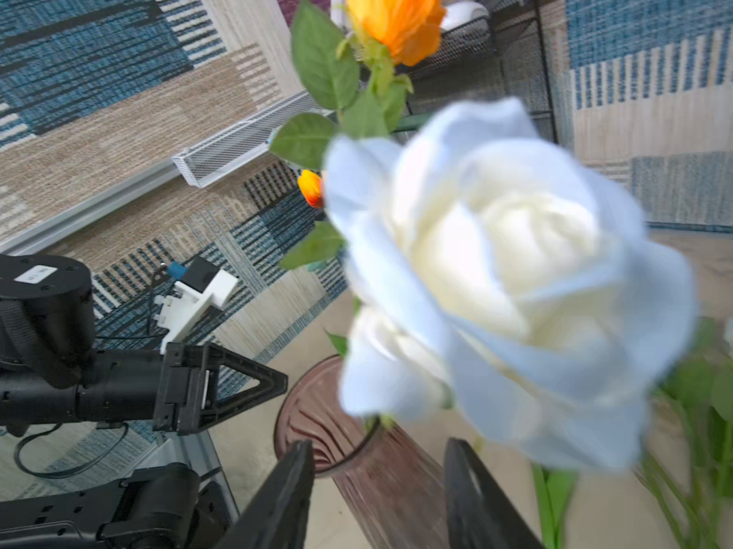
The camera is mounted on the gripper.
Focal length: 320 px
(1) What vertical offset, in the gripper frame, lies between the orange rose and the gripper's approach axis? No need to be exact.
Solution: I'd say 131 millimeters up.
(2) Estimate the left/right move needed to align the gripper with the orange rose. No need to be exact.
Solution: It's 9 millimeters to the right.
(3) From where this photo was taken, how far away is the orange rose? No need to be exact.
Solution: The camera is 193 millimeters from the orange rose.
